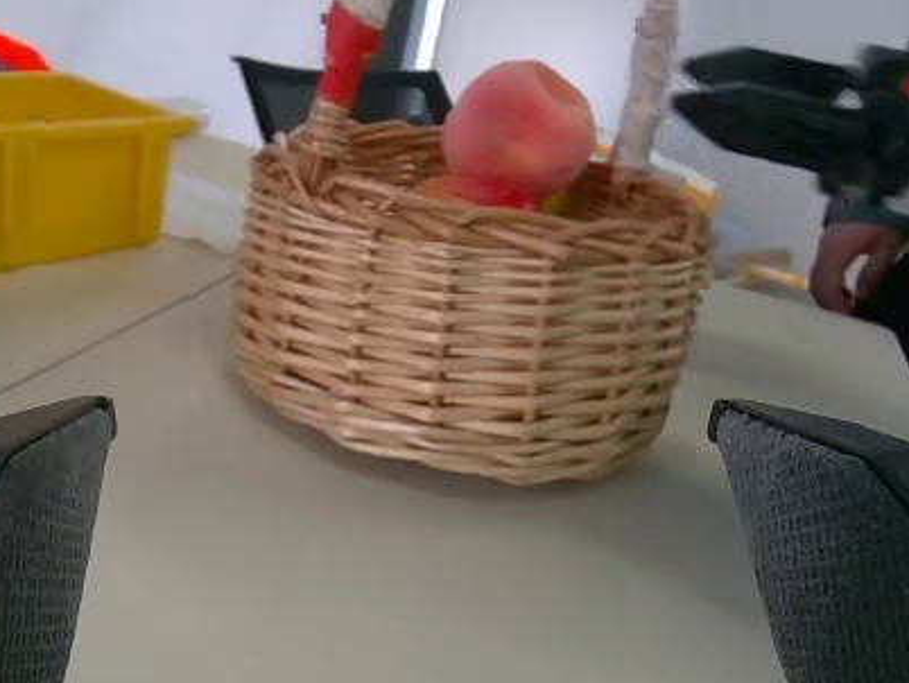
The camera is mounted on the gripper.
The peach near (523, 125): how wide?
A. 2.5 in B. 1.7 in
A. 2.5 in
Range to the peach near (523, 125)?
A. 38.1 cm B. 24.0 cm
A. 38.1 cm
